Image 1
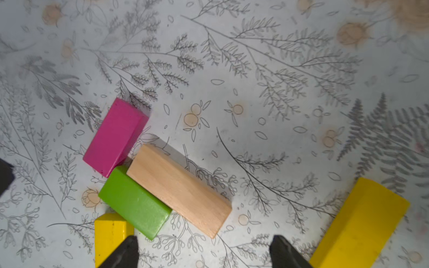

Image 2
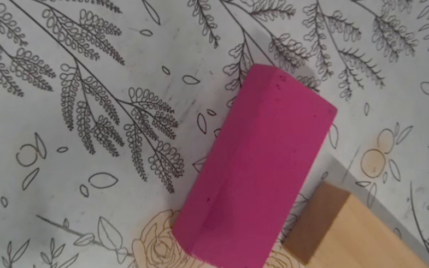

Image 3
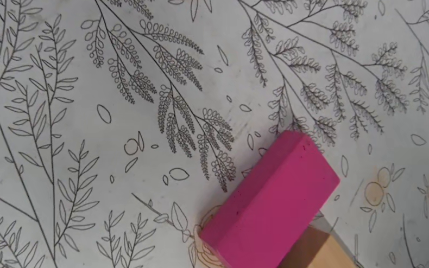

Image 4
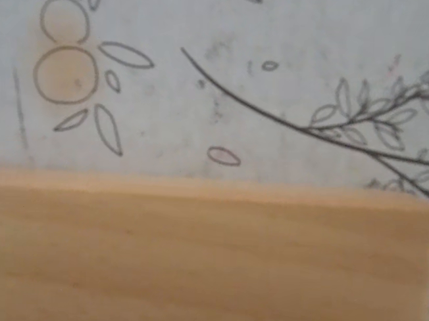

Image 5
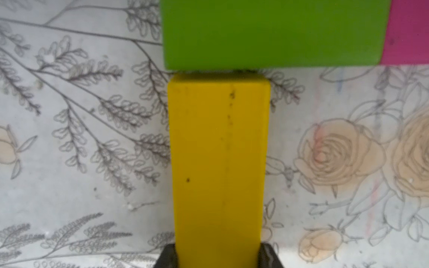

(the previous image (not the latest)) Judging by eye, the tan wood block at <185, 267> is 0.08 meters from the camera.
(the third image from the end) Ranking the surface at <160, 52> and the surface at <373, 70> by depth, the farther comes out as the surface at <373, 70>.
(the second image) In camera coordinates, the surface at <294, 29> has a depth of 0.13 meters.
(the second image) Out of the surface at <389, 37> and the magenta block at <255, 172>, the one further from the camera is the surface at <389, 37>.
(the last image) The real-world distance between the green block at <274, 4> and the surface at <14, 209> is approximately 0.11 meters.
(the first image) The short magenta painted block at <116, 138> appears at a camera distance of 0.15 meters.
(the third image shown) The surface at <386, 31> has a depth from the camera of 0.21 meters.
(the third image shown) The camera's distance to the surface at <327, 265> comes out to 0.18 meters.
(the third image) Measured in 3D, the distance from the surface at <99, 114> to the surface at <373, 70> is 0.14 meters.
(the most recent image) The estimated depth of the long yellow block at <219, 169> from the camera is 0.08 meters.
